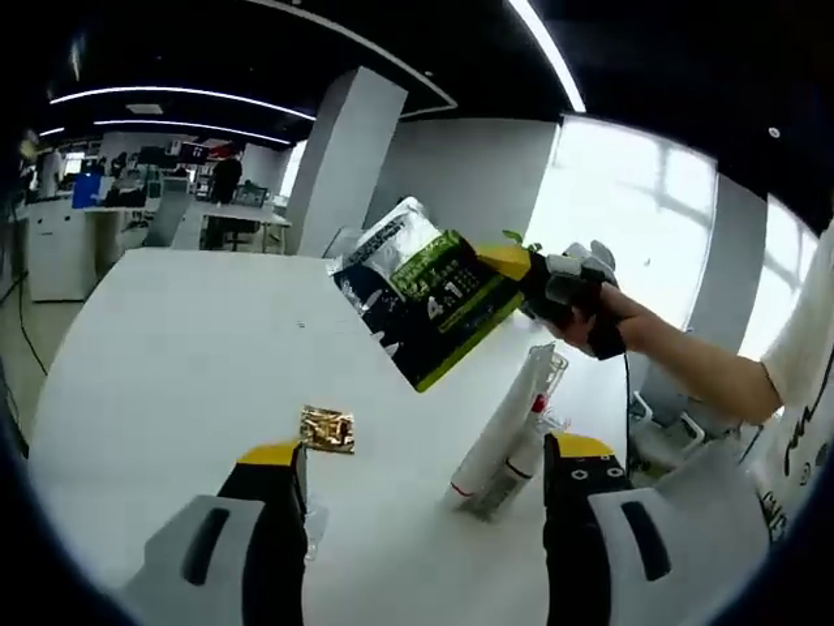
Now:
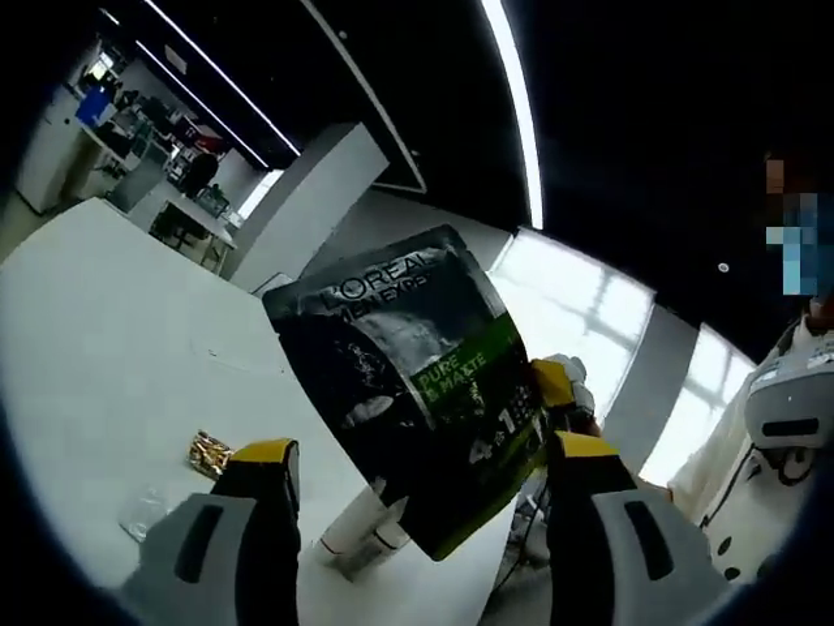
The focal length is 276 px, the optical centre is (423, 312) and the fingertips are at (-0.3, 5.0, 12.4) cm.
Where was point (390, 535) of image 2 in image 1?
[525, 463]
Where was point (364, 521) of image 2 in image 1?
[493, 453]
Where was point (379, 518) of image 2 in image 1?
[511, 446]
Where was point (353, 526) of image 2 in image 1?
[483, 461]
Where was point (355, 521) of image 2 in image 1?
[484, 455]
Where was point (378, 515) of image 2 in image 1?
[510, 443]
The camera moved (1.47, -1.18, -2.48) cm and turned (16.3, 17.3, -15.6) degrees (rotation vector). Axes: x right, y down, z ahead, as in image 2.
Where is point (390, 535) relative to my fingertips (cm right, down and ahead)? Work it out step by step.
Same point in image 1: (525, 463)
Lens distortion: too large to triangulate
Estimated depth ≈ 18.1 cm
Right of the camera ≈ -2.9 cm
Down from the camera ≈ 19.4 cm
Offset = (right, down, depth) − fingertips = (-2.9, 19.4, 18.1) − (-0.3, 5.0, 12.4) = (-2.6, 14.4, 5.7) cm
Between the fingers? no
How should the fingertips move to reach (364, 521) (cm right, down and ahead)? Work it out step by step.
Same point in image 1: (493, 453)
Lens distortion: too large to triangulate
Estimated depth ≈ 18.4 cm
Right of the camera ≈ -5.1 cm
Down from the camera ≈ 18.0 cm
Offset = (right, down, depth) − fingertips = (-5.1, 18.0, 18.4) − (-0.3, 5.0, 12.4) = (-4.8, 13.0, 6.0) cm
Between the fingers? no
